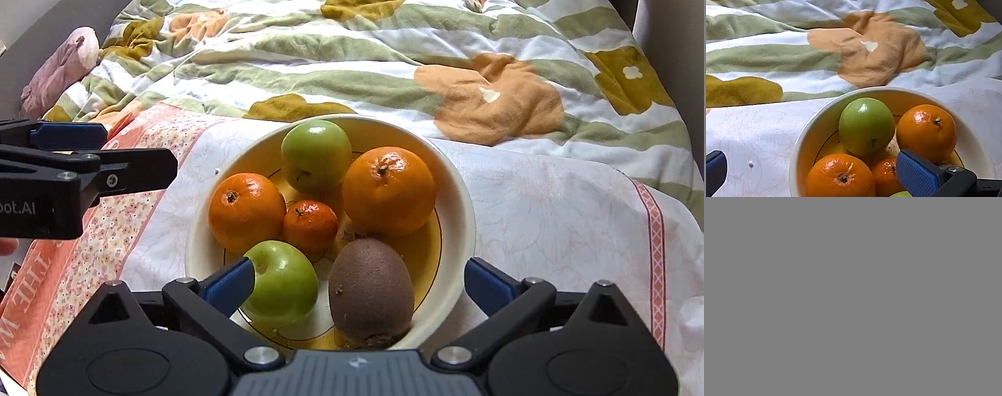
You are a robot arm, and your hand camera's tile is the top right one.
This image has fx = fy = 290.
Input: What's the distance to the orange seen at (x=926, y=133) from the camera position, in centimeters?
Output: About 24.7 cm from the camera.
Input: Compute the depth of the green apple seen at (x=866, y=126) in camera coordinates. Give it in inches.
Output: 10.0 in from the camera.
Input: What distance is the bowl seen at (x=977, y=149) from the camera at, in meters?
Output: Roughly 0.260 m.
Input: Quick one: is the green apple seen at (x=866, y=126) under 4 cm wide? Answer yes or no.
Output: no
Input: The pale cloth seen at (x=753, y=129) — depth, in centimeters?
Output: It's roughly 30.7 cm from the lens.
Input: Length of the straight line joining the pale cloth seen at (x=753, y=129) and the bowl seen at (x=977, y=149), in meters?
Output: Approximately 0.238 m.
